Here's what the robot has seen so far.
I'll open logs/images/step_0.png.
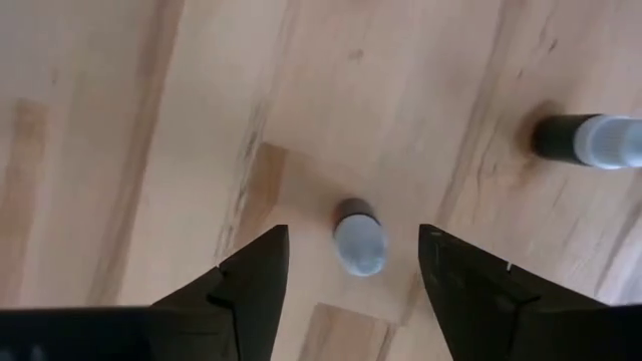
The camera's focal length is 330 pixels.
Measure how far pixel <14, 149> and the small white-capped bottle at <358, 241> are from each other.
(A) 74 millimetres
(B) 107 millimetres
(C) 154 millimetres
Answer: C
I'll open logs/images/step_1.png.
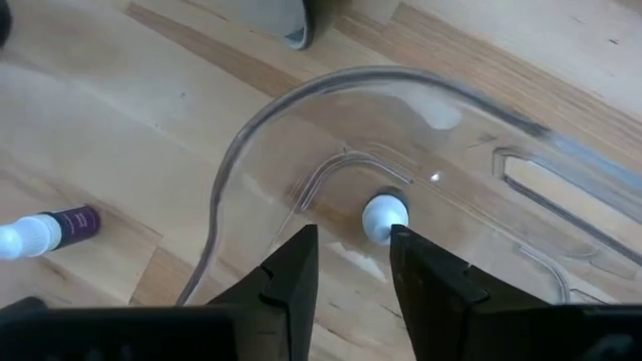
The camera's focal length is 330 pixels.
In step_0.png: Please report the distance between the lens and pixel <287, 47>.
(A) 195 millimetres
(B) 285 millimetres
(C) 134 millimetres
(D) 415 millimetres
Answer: C
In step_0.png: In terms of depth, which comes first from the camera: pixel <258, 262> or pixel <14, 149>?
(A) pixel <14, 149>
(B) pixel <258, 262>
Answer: B
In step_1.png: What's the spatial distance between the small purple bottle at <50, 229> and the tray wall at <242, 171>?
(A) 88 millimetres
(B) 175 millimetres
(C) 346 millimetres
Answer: A
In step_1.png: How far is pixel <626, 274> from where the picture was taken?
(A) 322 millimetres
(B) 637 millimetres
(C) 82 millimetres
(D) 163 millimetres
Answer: D
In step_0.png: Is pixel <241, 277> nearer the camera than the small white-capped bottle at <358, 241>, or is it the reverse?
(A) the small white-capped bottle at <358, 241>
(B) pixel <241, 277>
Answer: B
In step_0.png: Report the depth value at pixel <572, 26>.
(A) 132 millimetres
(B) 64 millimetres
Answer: A
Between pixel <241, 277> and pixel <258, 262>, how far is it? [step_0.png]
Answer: 8 millimetres
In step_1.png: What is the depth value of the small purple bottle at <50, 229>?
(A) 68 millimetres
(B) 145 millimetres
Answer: B
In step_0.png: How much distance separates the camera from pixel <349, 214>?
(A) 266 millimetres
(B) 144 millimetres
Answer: B
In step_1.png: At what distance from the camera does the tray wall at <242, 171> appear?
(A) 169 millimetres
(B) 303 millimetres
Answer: A
